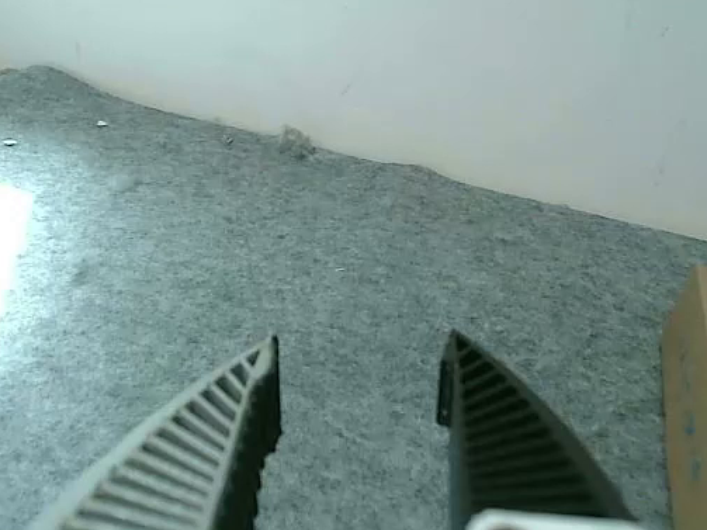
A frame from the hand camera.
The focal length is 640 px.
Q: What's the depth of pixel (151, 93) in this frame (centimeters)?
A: about 57.3 centimeters
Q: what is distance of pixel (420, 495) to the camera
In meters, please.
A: about 0.320 meters
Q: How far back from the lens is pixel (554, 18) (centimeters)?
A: about 45.3 centimeters
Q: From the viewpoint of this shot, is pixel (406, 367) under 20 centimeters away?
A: no
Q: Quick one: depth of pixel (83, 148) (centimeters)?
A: about 47.7 centimeters
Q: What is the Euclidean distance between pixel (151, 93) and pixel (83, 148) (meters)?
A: about 0.119 meters
